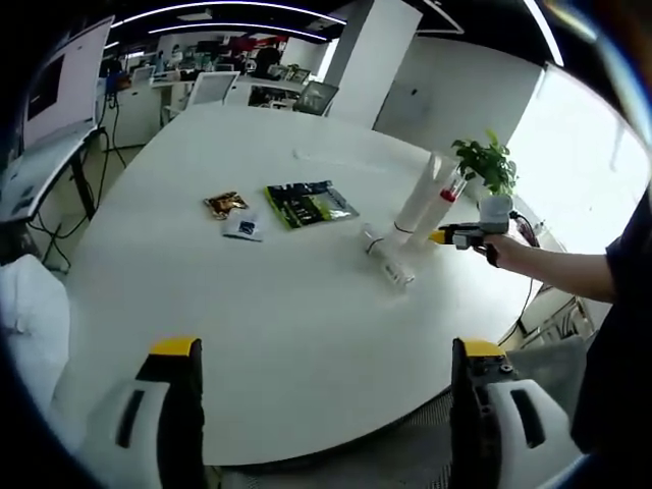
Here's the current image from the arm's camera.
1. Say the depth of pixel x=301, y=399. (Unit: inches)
6.7 inches
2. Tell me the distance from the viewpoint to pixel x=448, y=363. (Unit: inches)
9.5 inches
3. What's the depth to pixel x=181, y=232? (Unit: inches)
10.2 inches
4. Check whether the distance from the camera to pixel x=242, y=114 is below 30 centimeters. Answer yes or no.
no
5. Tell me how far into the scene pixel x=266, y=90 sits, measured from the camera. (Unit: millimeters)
2011 millimeters
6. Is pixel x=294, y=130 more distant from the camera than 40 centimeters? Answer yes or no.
yes
